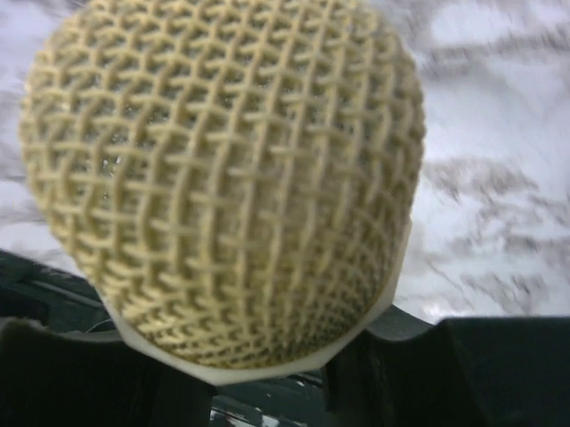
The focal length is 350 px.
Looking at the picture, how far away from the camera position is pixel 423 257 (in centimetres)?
32.0

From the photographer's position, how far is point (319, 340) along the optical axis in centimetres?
7.4

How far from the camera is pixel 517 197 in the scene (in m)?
0.30

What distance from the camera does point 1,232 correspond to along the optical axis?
426 mm

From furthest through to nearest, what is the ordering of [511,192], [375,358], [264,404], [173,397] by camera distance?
[264,404], [511,192], [173,397], [375,358]

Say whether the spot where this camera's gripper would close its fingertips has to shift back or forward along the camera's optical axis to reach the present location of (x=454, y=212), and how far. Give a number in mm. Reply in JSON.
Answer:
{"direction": "forward", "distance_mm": 163}

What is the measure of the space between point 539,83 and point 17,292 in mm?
594

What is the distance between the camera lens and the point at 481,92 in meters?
0.30

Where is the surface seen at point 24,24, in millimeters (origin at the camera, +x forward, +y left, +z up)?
(407, 309, 225)

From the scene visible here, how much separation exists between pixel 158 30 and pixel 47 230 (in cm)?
44.7

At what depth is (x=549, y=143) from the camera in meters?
0.29

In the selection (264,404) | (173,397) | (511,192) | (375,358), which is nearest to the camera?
(375,358)

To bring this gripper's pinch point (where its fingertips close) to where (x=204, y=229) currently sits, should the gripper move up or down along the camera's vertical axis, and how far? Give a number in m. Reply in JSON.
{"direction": "up", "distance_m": 0.017}

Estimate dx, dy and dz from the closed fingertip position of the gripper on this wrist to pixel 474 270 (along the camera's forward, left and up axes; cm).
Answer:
(16.1, -17.3, -3.0)

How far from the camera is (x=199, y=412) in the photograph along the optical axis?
88 mm

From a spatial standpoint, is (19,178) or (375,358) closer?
(375,358)

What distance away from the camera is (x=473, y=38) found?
0.998 ft

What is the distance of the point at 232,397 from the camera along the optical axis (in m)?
0.37

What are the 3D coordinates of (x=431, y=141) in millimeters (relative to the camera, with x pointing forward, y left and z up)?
(315, -130, 67)

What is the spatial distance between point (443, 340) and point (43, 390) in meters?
0.04

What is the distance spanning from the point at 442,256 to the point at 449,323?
30.8 centimetres

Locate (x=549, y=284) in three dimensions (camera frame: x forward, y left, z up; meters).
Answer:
(0.297, -0.226, -0.059)

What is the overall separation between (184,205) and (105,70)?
0.02 m

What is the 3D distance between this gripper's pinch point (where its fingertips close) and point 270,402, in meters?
0.27

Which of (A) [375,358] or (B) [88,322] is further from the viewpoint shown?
(B) [88,322]
